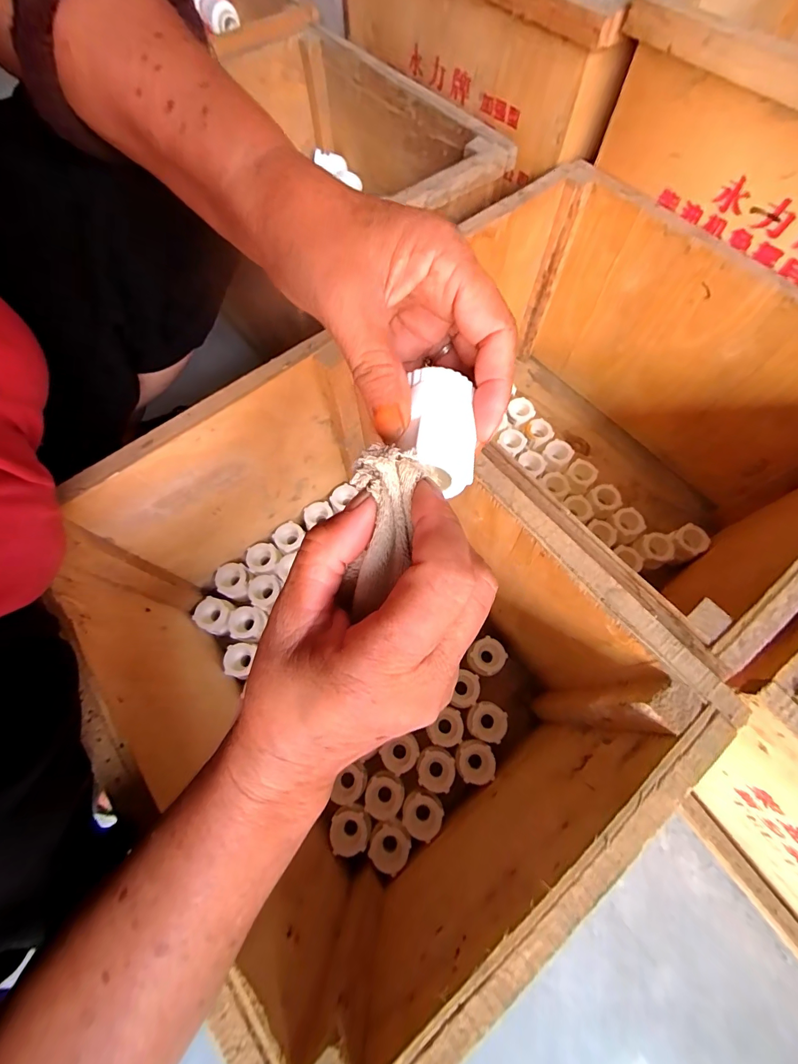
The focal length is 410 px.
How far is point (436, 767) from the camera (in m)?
0.404
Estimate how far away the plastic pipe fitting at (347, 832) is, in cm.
40.7
